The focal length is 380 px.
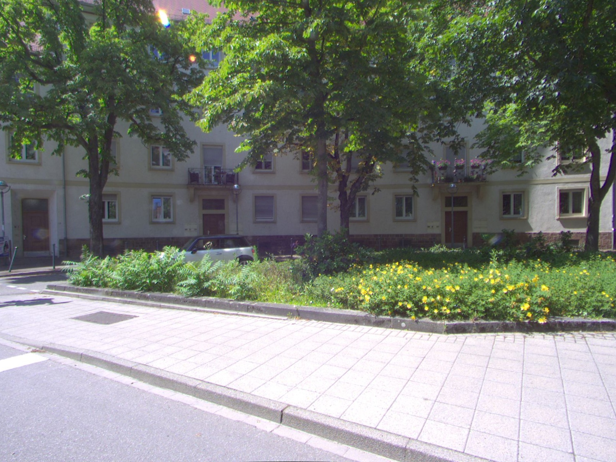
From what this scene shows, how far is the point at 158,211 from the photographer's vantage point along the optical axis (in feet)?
73.9

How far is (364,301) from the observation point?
586 cm

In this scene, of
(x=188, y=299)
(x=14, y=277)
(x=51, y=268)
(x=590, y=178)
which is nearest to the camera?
(x=188, y=299)

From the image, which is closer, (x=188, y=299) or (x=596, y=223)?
(x=188, y=299)

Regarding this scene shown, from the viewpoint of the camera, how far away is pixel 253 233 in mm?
23758

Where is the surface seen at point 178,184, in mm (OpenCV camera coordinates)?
(-7788, -2710, 22444)

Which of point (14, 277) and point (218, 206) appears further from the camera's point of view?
point (218, 206)

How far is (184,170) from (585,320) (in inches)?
836

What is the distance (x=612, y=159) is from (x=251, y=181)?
1875cm

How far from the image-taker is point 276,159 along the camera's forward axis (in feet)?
78.9

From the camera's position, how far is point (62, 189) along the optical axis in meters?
19.8

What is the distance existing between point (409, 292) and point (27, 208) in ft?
72.0

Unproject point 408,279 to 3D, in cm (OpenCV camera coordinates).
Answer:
(147, 69, 564)

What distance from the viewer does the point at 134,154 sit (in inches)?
847

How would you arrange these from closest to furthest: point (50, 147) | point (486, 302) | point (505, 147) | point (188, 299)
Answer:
point (486, 302) < point (188, 299) < point (505, 147) < point (50, 147)

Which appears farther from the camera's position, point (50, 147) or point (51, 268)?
point (50, 147)

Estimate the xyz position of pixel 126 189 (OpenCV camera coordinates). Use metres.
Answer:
(-10.46, -2.29, 21.29)

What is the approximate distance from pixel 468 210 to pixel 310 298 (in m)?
20.3

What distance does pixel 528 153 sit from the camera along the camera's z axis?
19545 mm

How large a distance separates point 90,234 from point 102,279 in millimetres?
13318

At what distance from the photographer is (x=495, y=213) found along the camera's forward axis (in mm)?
23800

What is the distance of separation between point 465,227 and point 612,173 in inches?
297

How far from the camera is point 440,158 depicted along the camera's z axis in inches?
959
